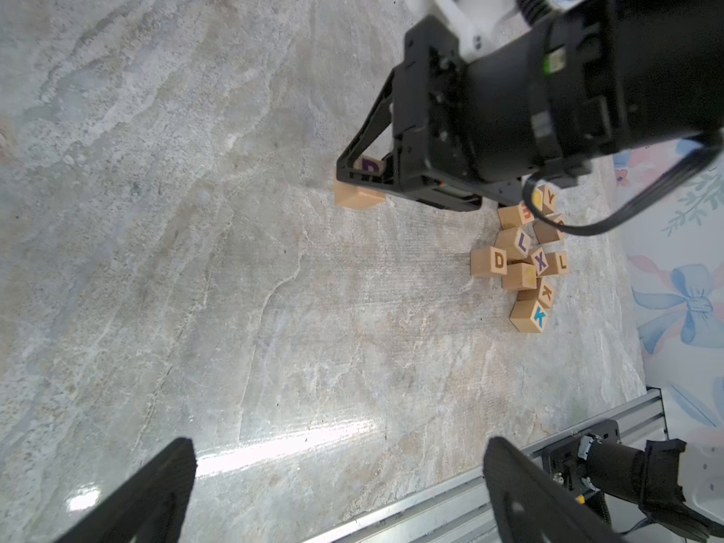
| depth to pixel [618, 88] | 0.112 metres |
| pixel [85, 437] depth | 0.184 metres |
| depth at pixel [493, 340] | 0.405 metres |
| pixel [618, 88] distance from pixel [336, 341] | 0.241 metres |
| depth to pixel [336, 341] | 0.287 metres |
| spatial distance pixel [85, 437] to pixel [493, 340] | 0.413 metres |
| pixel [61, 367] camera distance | 0.182 metres |
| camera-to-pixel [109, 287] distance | 0.200 metres |
